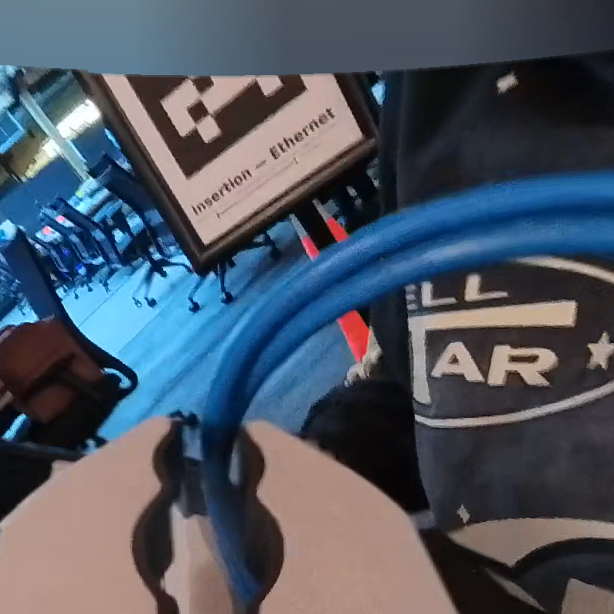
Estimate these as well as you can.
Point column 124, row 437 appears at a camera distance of 110 millimeters.
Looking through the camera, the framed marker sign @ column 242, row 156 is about 720 millimeters away.
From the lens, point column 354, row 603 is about 76 millimeters away.
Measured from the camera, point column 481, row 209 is 121 millimeters away.
